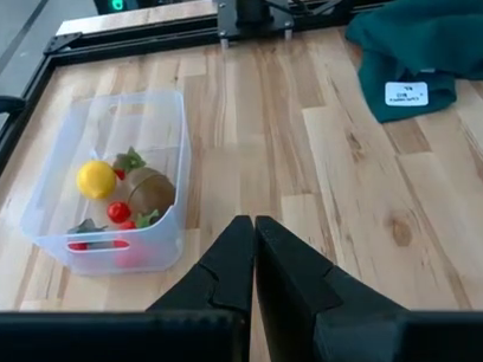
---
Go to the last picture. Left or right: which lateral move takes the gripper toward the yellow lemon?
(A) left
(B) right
A

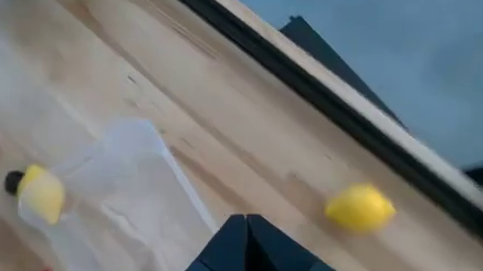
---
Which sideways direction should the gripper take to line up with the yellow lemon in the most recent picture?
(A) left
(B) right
B

